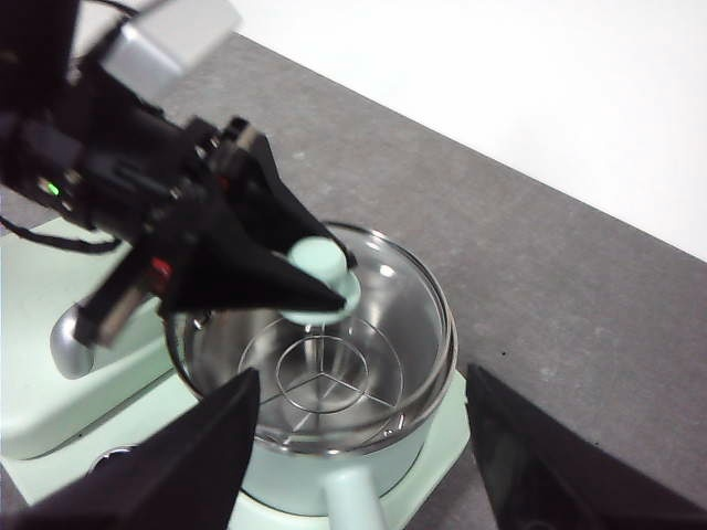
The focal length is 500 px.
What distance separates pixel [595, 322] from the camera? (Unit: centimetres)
50.8 centimetres

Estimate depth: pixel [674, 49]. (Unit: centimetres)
51.6 centimetres

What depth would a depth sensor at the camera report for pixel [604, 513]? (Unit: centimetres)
6.6 centimetres

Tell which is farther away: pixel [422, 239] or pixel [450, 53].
Pixel [450, 53]

